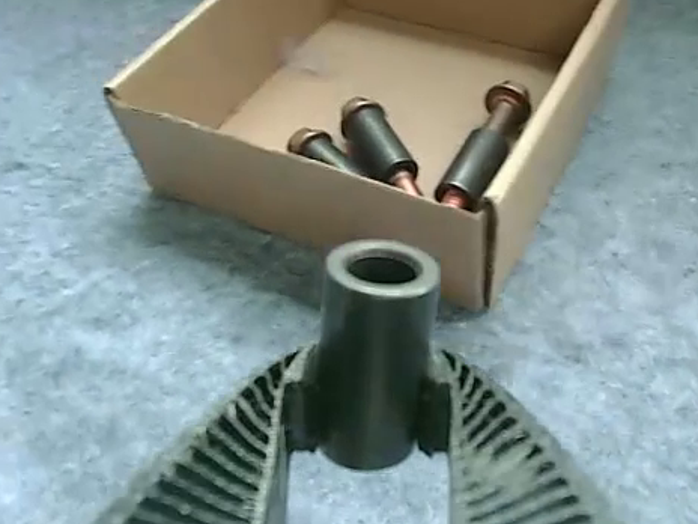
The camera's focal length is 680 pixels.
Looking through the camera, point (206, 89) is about 29.0 centimeters away.
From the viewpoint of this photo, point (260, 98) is 31.5 centimeters away.
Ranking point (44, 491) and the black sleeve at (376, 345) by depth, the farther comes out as point (44, 491).
